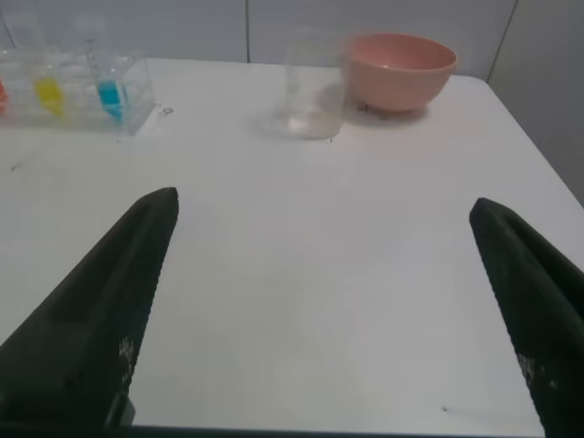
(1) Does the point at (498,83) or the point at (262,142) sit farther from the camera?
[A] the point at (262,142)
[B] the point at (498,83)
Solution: B
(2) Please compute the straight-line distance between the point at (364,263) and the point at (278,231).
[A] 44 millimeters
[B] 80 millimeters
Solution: B
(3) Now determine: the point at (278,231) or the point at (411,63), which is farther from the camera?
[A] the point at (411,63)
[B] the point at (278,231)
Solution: A
